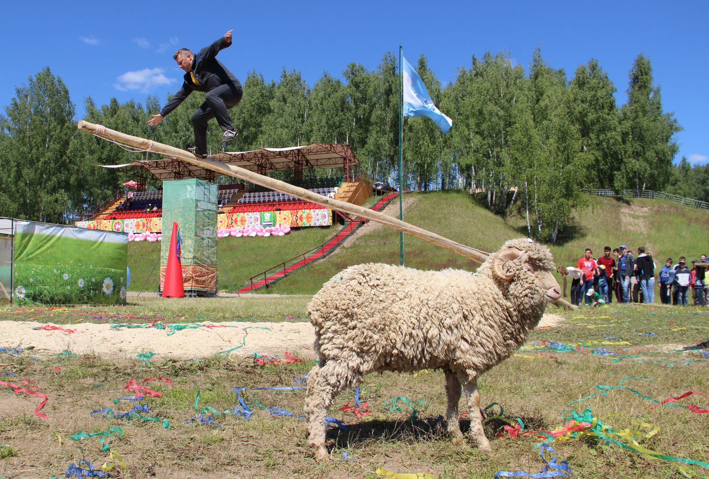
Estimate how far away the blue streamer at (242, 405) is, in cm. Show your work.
Opposite edges: (245, 387), (244, 418)
Actual size ~ 32.1 cm
Size in the image = sqrt((245 - 244)**2 + (418 - 387)**2) = 31 px
Focal length ~ 480 px
Depth = focal length * actual size / size in the image = 480 * 32.1 / 31 = 497.0 cm
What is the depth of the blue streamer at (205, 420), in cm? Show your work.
Opposite edges: (184, 421), (222, 425)
Actual size ~ 37.4 cm
Size in the image = sqrt((222 - 184)**2 + (425 - 421)**2) = 38 px
Depth = focal length * actual size / size in the image = 480 * 37.4 / 38 = 472.4 cm
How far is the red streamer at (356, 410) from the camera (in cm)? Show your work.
Opposite edges: (339, 411), (369, 409)
Actual size ~ 32.7 cm
Size in the image = sqrt((369 - 339)**2 + (411 - 409)**2) = 30 px
Depth = focal length * actual size / size in the image = 480 * 32.7 / 30 = 523.2 cm
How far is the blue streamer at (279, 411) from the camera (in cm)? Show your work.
Opposite edges: (269, 412), (294, 414)
Actual size ~ 27.6 cm
Size in the image = sqrt((294 - 269)**2 + (414 - 412)**2) = 25 px
Depth = focal length * actual size / size in the image = 480 * 27.6 / 25 = 529.9 cm
